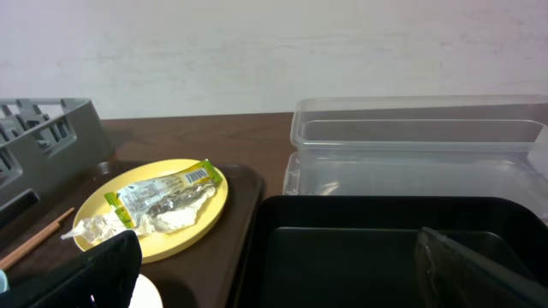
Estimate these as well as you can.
compared to the black tray at (330, 259), the brown tray at (191, 276) is more to the left in this shot.
The vertical direction in the image that takes the gripper away from the black tray at (330, 259) is up.
